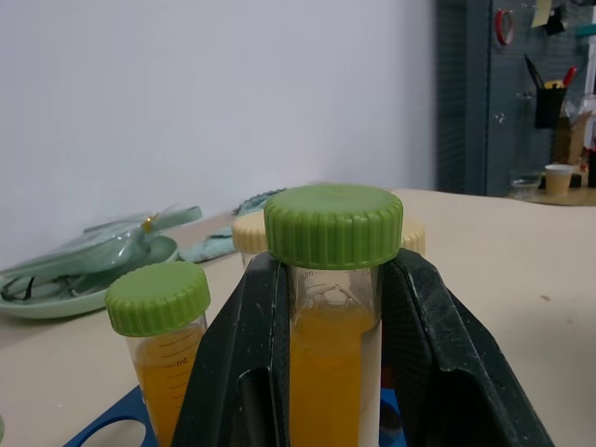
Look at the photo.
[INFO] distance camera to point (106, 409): 237 millimetres.
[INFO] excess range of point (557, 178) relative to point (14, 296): 733 millimetres.
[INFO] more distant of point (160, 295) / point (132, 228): Point (132, 228).
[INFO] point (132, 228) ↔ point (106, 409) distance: 221 millimetres.
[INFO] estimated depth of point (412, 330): 67 millimetres.
